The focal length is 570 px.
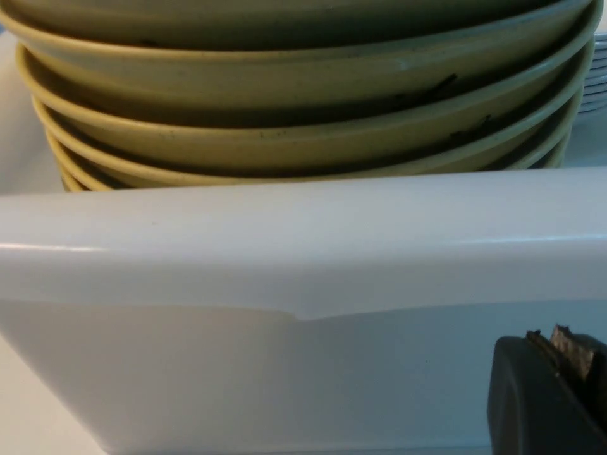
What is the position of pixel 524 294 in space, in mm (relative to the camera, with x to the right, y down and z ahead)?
(41, 12, 105)

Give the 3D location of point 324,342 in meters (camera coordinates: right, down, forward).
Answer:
(0.006, 0.033, 0.164)

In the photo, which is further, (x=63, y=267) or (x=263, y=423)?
(x=263, y=423)

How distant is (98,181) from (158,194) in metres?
0.048

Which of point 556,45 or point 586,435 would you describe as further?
point 556,45

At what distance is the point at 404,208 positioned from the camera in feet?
0.356

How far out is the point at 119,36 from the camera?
138 millimetres

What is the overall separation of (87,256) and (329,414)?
117mm

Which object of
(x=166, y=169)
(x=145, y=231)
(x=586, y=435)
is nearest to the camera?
(x=586, y=435)

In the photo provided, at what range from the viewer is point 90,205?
0.398ft

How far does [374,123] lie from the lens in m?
0.141

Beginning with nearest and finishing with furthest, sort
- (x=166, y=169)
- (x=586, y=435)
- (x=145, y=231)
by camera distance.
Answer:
(x=586, y=435), (x=145, y=231), (x=166, y=169)

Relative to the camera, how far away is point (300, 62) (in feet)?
0.433

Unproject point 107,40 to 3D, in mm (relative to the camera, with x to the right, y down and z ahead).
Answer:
(-47, -45, 140)

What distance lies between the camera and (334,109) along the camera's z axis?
143 mm

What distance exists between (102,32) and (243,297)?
0.245 ft

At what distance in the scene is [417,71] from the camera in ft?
0.454

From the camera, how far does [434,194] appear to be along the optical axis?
11.1 centimetres

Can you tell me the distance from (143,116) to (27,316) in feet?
0.211

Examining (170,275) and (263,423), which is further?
(263,423)

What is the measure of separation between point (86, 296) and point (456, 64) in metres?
0.101

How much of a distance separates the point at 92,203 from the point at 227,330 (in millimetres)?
57

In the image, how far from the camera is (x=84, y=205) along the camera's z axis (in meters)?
0.122
